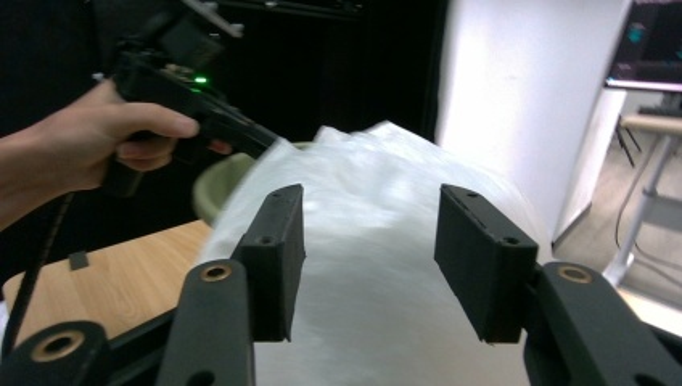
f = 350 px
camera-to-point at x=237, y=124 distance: 25.9 cm
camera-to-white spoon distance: no white spoon in this image
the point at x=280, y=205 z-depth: 9.1 cm
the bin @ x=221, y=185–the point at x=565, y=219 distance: 196.4 cm
